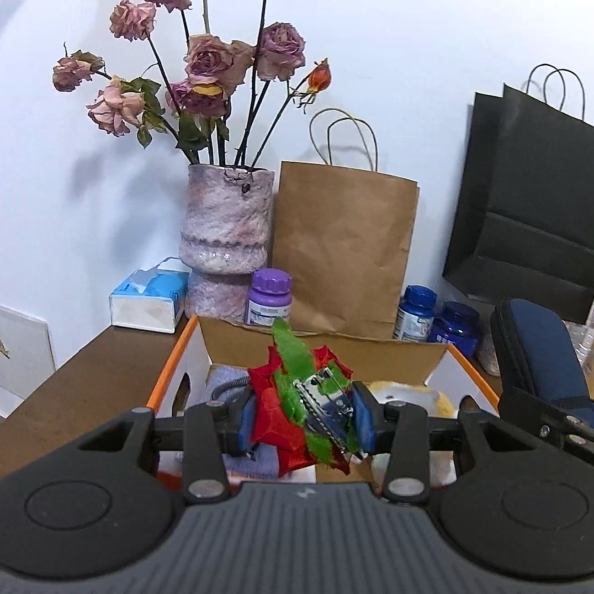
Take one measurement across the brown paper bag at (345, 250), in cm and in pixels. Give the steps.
Physical size ≈ 20.2 cm
Opposite edges: (274, 241), (406, 259)
Size in the image = √((406 - 274)² + (259 - 241)²) = 133 px
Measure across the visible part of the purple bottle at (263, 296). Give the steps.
Physical size ≈ 6.1 cm
Opposite edges: (248, 295), (291, 299)
Size in the image = √((291 - 248)² + (299 - 295)²) = 43 px
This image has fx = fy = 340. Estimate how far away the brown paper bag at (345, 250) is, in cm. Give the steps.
Depth = focal length × physical size / size in the image = 340 × 20.2 / 133 = 51.6 cm
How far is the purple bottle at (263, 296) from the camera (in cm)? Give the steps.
Depth = focal length × physical size / size in the image = 340 × 6.1 / 43 = 48.2 cm
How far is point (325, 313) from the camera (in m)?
0.52
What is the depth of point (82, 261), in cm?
60.8
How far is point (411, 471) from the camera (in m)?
0.06
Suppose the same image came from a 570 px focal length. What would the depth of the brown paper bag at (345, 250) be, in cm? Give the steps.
Depth = focal length × physical size / size in the image = 570 × 20.2 / 133 = 86.6 cm
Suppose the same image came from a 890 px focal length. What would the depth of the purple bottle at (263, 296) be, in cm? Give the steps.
Depth = focal length × physical size / size in the image = 890 × 6.1 / 43 = 126.3 cm
